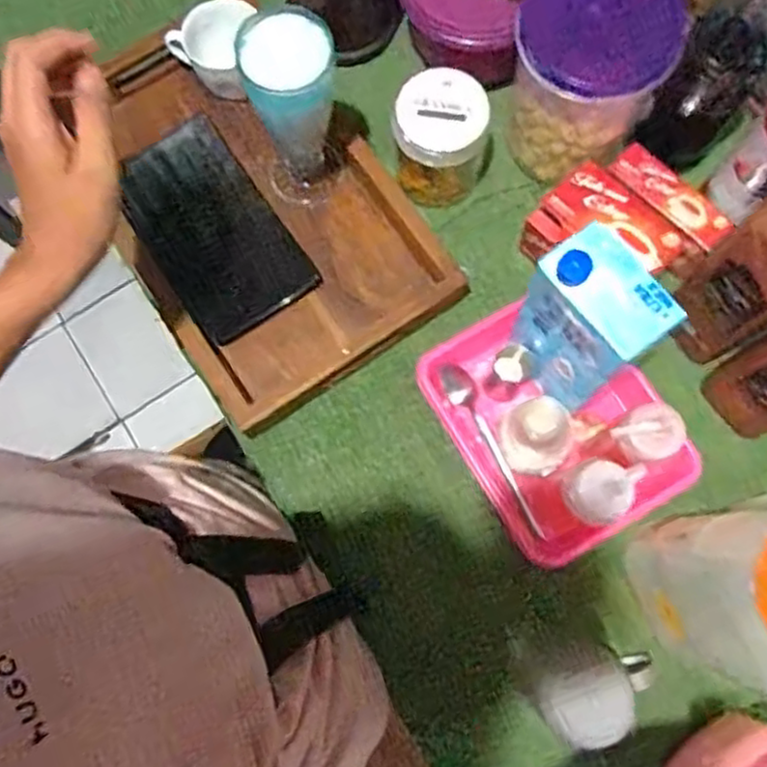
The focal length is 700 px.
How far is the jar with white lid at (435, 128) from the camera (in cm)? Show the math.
Endpoints: (440, 67), (440, 206)
Actual size ≈ 13.7 cm
Apparent size = 206 - 67 = 139 px
Depth = focal length · actual size / apparent size = 700 · 13.7 / 139 = 69.0 cm
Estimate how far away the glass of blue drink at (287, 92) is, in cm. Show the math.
Endpoints: (276, 10), (324, 196)
Actual size ≈ 17.4 cm
Apparent size = √((324 - 276)² + (196 - 10)²) = 192 px
Depth = focal length · actual size / apparent size = 700 · 17.4 / 192 = 63.4 cm
